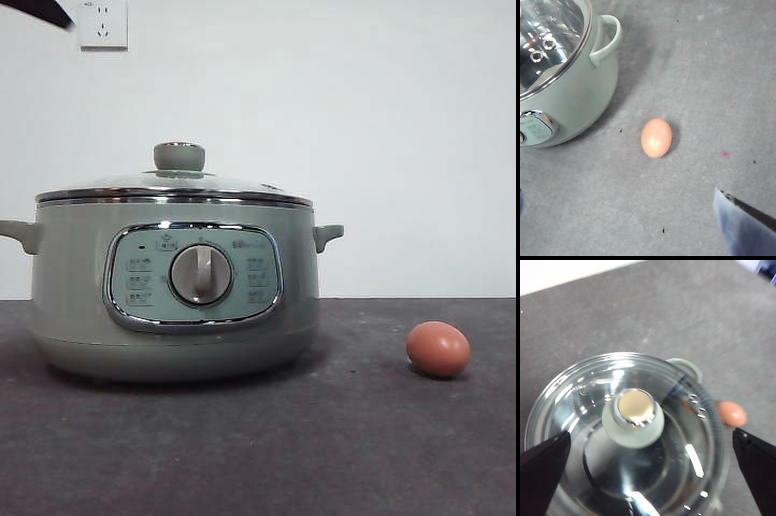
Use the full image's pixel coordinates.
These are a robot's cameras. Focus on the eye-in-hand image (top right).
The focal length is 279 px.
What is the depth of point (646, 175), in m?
0.395
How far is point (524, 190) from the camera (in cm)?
43.7
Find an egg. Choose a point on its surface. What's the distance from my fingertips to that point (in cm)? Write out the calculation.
Where the fingertips would meet: at (625, 196), depth ≈ 13.4 cm
Egg: at (657, 138), depth ≈ 37.6 cm
Ahead = object depth - fingertip depth = 37.6 - 13.4 = 24.2 cm
Right of the fingertips ≈ 4.3 cm
Down from the fingertips ≈ -3.2 cm
Straight-line distance = √(ahead² + right² + down²) = √(24.2² + 4.3² + (-3.2)²) = 24.8 cm
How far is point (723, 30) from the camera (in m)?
0.467
